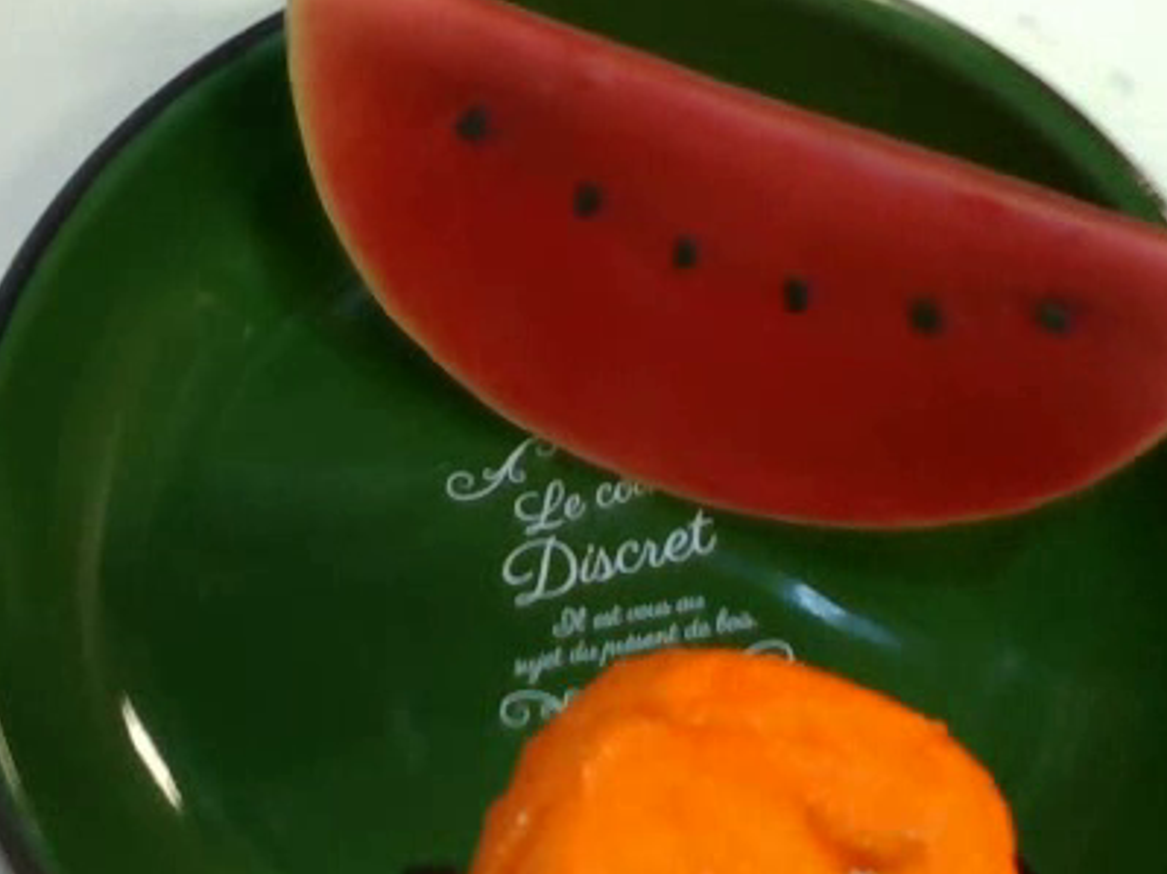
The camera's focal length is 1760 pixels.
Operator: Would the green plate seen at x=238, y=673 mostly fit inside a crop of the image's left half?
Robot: yes
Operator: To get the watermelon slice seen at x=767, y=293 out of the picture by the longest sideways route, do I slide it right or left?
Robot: left
